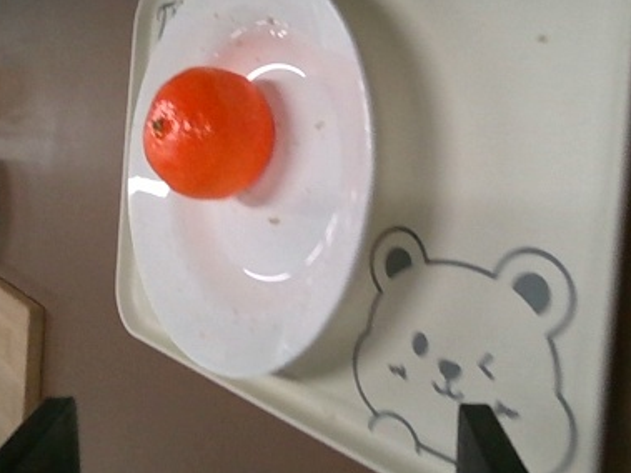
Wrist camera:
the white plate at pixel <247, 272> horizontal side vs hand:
left
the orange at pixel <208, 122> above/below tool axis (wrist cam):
up: 7.1 centimeters
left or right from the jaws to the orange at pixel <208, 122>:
left
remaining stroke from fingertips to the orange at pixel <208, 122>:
18.0 centimeters
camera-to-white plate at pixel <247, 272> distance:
37.8 centimeters
